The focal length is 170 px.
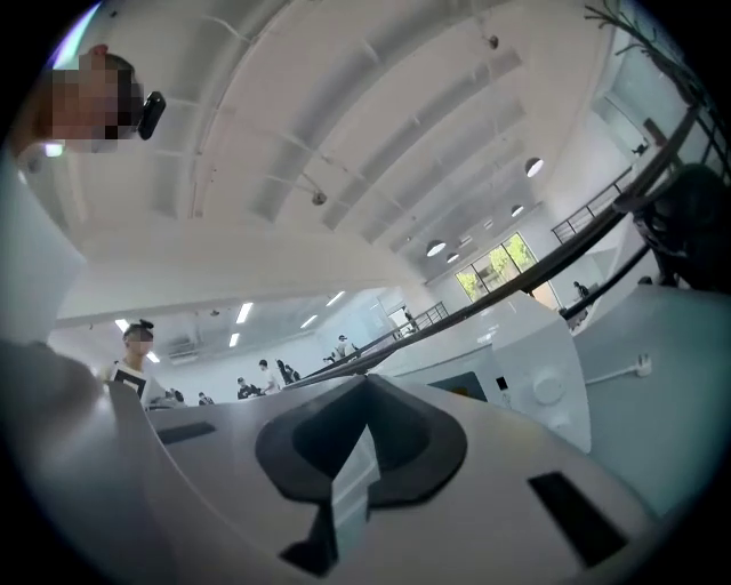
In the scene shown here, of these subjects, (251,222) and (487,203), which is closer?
(251,222)

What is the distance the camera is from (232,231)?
230.2 cm

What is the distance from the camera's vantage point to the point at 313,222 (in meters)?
3.494

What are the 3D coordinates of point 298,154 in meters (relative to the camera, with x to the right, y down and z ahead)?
(-1.014, -2.025, 2.019)

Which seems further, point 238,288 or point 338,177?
point 338,177

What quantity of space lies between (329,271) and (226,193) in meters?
2.266

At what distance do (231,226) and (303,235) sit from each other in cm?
138.2

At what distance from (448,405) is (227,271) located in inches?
115.63

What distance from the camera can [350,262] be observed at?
4.013 meters

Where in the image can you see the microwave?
(537,367)

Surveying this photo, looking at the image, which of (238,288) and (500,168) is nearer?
(238,288)

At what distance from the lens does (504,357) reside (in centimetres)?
15.8

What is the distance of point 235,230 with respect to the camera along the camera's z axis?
92.60 inches

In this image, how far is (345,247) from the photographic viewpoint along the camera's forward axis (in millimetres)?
4086

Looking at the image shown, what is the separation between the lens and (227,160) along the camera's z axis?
149.2 centimetres

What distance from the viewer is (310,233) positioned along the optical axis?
3471 millimetres

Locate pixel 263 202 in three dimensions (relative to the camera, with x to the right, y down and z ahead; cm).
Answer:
(-177.7, -153.8, 246.5)

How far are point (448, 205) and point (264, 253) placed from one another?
4.833 m
